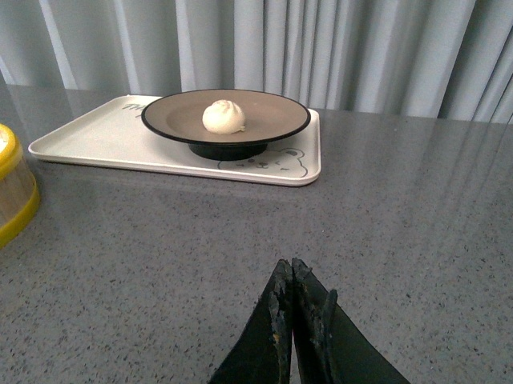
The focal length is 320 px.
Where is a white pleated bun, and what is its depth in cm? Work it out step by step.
Location: (224, 118)
Opposite edges: (202, 117), (244, 117)
Size in the image = 244 − 202 = 42 px
Actual size ≈ 5.7 cm
Depth = focal length × actual size ÷ size in the image = 320 × 5.7 ÷ 42 = 43.4 cm
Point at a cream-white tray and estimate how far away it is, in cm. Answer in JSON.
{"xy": [105, 140], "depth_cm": 46.5}
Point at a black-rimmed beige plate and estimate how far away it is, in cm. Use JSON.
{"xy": [272, 116], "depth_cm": 48.0}
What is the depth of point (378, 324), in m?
0.215
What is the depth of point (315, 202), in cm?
34.3
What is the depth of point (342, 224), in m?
0.311
